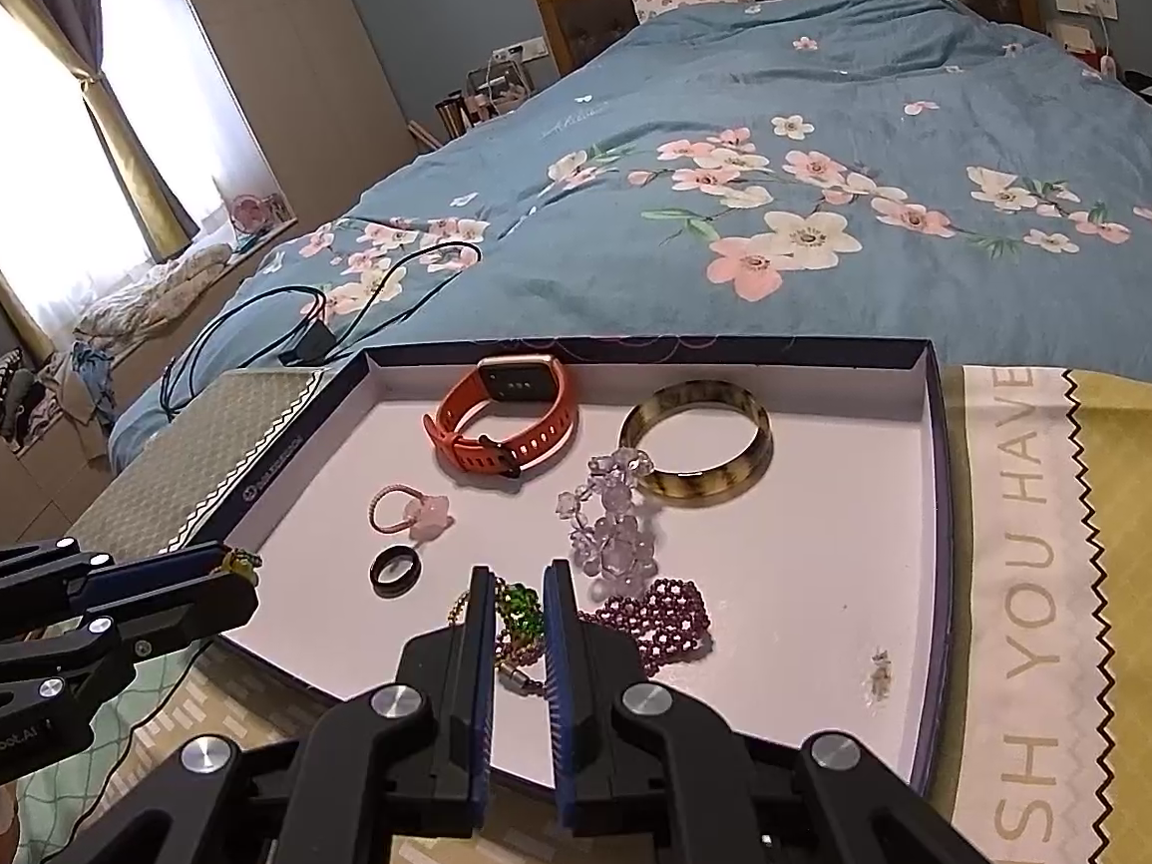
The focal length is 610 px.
1. The orange watch less wide than 20 centimeters?
A. No B. Yes
B. Yes
2. please estimate depth for the tray located at (x=829, y=561)
A. 18.1 centimeters B. 6.8 centimeters C. 11.1 centimeters
A. 18.1 centimeters
